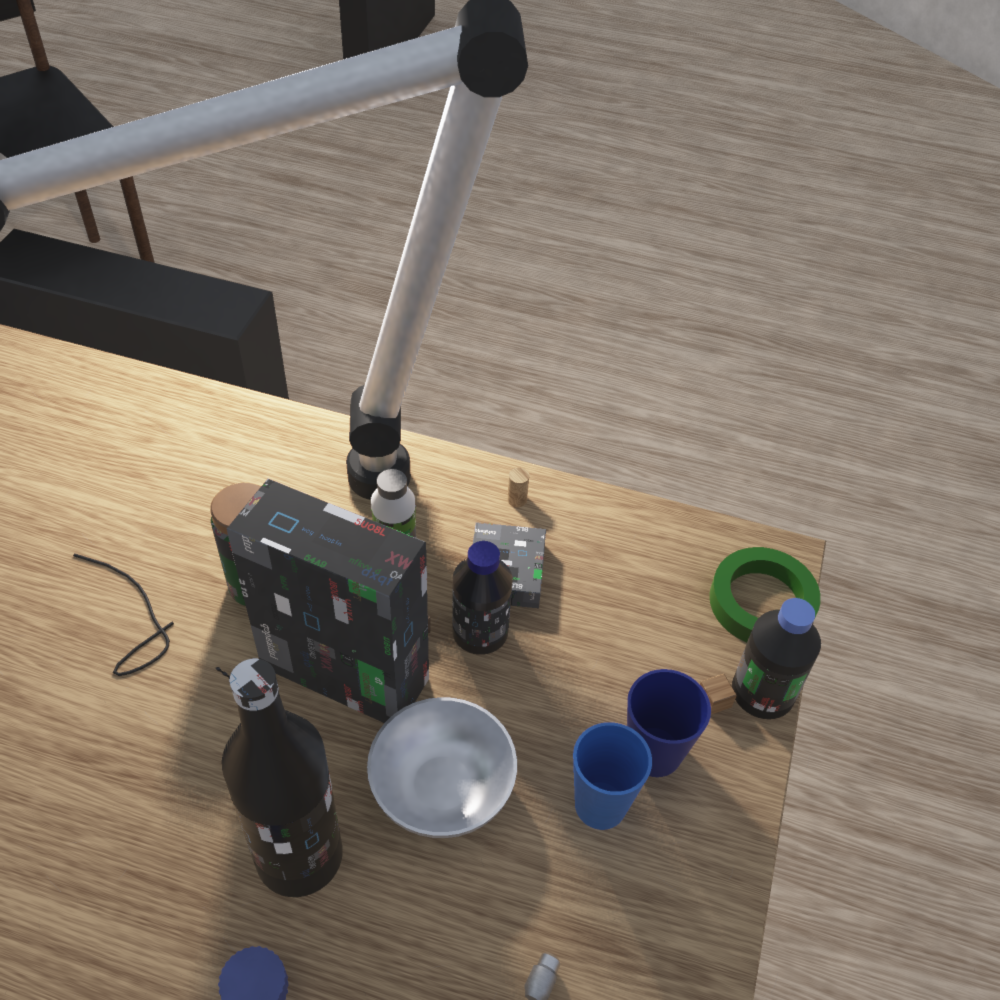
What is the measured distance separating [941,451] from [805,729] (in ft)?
2.64

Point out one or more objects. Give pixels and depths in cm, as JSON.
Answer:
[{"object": "plug", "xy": [542, 977], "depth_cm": 88.3}, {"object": "bottle", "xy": [394, 502], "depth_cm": 110.9}]

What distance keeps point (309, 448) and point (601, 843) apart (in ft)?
1.84

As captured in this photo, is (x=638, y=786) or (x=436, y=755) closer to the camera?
(x=638, y=786)

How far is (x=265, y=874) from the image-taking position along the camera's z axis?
0.91 metres

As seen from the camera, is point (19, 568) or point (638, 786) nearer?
point (638, 786)

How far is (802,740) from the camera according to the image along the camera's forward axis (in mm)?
1943

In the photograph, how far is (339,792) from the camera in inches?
39.38

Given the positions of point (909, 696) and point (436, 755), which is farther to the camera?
point (909, 696)

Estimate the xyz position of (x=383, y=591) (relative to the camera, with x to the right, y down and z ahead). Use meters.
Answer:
(-0.093, 0.073, 0.875)

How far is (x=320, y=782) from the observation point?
2.694ft

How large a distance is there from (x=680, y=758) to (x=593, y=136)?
2509 mm

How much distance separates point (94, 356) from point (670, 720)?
826mm

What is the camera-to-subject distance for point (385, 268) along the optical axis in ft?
8.97

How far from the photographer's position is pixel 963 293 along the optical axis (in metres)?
2.76

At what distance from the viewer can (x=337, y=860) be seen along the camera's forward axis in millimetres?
943

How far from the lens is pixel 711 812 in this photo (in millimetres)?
1001

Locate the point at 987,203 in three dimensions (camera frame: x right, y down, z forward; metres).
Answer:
(1.337, -0.813, 3.010)
